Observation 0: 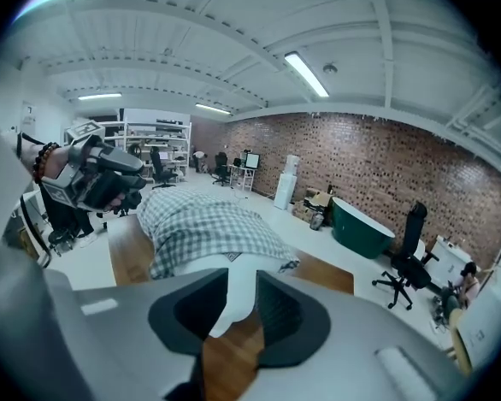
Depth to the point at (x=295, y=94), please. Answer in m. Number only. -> 2.8
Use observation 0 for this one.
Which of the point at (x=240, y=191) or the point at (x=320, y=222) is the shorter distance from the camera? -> point at (x=320, y=222)
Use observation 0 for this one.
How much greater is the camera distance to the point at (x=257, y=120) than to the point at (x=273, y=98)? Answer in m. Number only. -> 0.6
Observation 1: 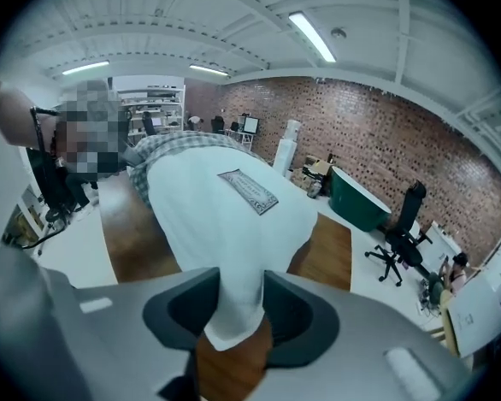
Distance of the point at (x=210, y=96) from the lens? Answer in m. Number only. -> 4.6
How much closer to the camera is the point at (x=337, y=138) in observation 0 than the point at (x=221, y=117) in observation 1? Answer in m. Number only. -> 1.4
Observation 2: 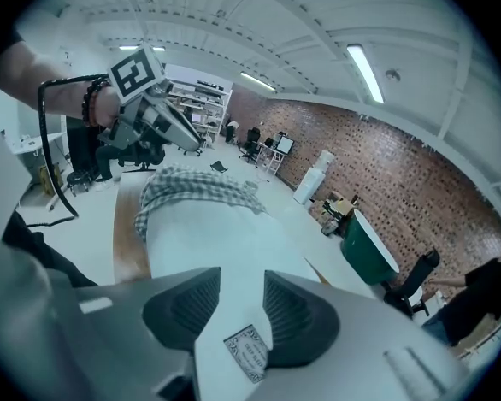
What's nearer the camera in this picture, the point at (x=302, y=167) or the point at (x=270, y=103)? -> point at (x=302, y=167)
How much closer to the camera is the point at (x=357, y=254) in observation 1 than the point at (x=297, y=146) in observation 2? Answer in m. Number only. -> 2.0
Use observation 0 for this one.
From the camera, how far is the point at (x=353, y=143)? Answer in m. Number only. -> 2.2
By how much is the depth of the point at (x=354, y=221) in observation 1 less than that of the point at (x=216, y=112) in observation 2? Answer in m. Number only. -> 1.6
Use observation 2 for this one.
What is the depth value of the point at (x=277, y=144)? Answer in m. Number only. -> 3.4
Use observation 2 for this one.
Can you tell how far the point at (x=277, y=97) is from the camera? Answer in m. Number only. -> 3.9
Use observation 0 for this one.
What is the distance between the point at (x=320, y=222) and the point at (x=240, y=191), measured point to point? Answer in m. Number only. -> 2.4
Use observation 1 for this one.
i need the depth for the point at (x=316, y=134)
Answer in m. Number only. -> 2.5
